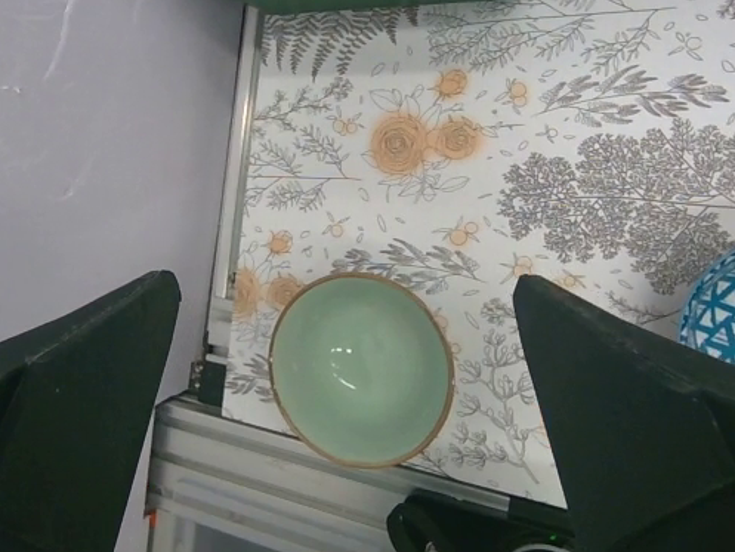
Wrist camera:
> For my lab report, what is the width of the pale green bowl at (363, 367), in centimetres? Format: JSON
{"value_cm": 11.9}
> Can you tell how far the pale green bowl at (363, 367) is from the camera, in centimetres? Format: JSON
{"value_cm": 39.1}
